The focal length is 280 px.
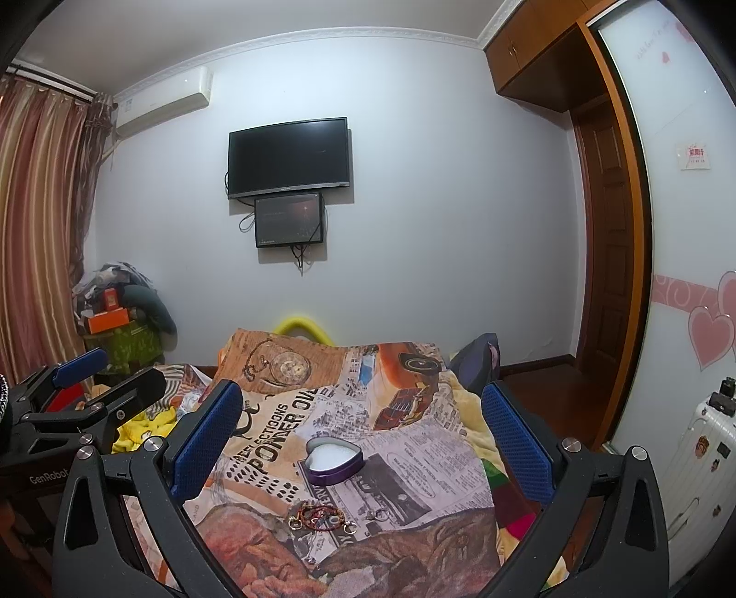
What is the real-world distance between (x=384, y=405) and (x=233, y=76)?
2.15 m

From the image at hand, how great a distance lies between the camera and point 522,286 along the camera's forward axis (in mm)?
1707

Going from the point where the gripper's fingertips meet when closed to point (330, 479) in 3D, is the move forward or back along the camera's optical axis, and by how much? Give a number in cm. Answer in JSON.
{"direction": "forward", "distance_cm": 25.5}

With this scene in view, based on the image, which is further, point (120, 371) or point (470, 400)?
point (120, 371)

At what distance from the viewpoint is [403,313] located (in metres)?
1.71

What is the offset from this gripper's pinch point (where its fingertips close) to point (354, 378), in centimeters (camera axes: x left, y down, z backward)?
(1.4, 20.4, -77.0)

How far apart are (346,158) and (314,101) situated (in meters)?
0.49

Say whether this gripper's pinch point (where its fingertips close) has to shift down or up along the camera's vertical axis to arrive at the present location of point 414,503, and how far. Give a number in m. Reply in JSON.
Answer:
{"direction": "down", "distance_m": 0.247}

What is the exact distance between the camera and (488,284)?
169.4cm

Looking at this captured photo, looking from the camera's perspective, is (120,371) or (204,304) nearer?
(120,371)

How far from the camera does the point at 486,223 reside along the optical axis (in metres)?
1.61

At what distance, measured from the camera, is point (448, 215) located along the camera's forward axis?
159.9cm

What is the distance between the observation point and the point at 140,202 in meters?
1.48

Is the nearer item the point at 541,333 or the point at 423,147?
the point at 423,147

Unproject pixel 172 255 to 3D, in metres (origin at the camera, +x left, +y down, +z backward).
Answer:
(1.239, -0.319, -1.576)

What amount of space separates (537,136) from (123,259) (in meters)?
3.16

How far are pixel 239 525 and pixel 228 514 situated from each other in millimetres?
24

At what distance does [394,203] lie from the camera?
1.58 meters

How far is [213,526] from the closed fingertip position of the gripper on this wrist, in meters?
0.34

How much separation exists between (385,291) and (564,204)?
1.51 meters

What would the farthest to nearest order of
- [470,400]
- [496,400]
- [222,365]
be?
[222,365]
[470,400]
[496,400]

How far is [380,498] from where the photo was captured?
1.134 feet

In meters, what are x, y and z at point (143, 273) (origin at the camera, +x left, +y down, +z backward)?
(1.522, -0.213, -1.577)

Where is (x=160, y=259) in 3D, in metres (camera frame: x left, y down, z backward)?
(1.348, -0.301, -1.573)

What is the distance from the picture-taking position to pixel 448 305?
1712 millimetres

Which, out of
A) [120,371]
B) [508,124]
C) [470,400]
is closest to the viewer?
[470,400]

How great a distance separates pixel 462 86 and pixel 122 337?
8.867 feet
